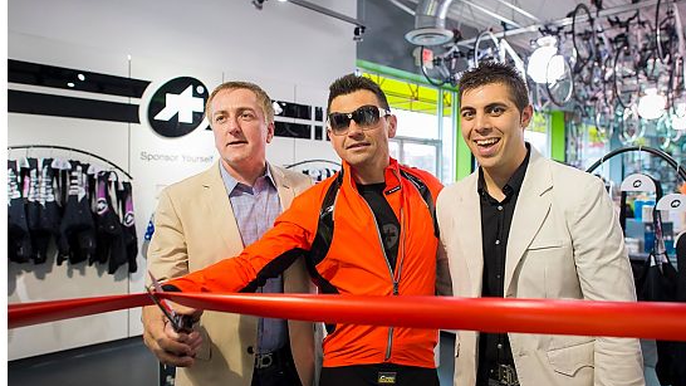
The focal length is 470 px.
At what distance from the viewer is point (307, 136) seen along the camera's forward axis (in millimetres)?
7019

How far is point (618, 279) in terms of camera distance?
1.36 metres

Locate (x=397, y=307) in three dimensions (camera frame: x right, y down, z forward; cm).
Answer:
(12, 24, 97)

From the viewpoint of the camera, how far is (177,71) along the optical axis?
224 inches

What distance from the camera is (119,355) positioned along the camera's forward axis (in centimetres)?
489

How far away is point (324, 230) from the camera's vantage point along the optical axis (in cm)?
164

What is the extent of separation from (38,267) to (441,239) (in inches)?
179

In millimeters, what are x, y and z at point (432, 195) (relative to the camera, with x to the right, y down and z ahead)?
(355, 10, 1815)

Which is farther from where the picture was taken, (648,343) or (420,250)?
(648,343)

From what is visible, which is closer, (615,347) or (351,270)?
(615,347)

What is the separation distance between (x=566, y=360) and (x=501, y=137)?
731mm

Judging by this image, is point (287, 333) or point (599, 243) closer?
point (599, 243)

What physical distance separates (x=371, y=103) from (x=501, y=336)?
0.93m

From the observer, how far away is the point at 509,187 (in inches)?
63.0

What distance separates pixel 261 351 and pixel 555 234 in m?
1.12

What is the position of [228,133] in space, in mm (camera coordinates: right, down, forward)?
(-436, -225, 1807)

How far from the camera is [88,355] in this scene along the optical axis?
489 cm

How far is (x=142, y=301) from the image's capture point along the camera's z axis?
128 centimetres

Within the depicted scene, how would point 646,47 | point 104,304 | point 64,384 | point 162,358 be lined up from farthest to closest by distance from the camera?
point 646,47 → point 64,384 → point 162,358 → point 104,304

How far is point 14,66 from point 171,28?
5.72 ft

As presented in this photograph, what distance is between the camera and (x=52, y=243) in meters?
4.82

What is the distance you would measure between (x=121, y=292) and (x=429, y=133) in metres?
7.78

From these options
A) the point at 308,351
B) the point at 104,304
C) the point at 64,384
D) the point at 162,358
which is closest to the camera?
the point at 104,304
